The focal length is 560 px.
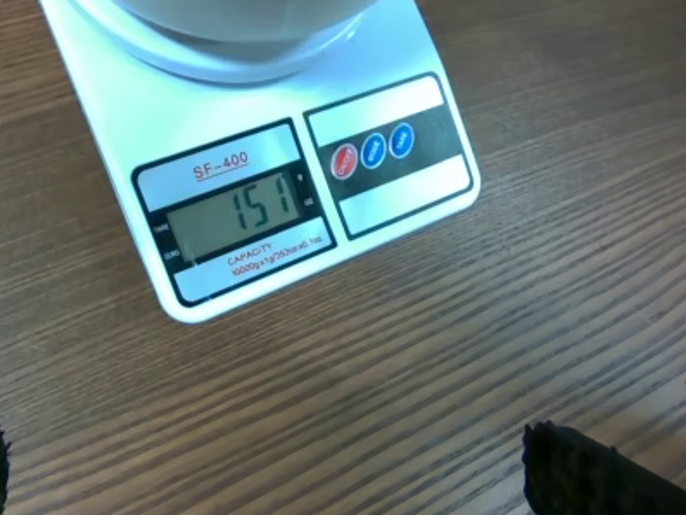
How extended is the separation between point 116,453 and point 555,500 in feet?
0.531

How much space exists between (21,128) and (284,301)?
0.124m

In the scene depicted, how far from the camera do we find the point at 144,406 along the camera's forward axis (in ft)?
0.679

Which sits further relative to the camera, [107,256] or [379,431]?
[379,431]

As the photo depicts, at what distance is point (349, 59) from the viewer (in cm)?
23.5

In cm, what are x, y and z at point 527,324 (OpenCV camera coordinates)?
(8.6, 3.1, 27.5)

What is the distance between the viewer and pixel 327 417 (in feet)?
0.765

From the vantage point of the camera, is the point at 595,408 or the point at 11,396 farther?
the point at 595,408

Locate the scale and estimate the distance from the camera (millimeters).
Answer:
(261, 199), 217 millimeters

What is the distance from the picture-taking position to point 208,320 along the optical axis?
0.209 m

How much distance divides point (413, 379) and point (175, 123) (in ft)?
0.480

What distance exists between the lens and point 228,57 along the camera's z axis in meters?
0.199

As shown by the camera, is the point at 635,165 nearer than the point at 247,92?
No

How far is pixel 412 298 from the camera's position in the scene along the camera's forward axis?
25.5cm

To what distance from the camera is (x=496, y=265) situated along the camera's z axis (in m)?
0.274

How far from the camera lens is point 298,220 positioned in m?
0.223

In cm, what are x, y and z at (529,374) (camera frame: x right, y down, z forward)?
(8.6, 5.4, 27.2)

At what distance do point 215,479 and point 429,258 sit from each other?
0.132 meters
